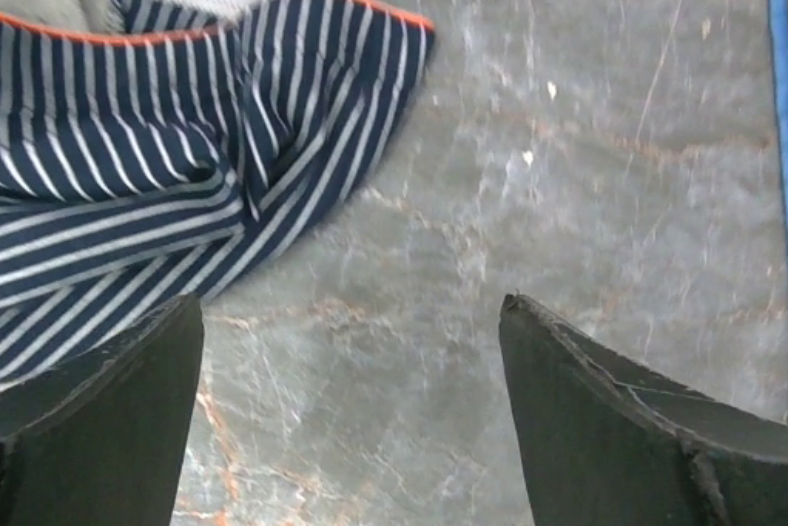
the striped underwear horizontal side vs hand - left
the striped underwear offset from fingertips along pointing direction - 5.5cm
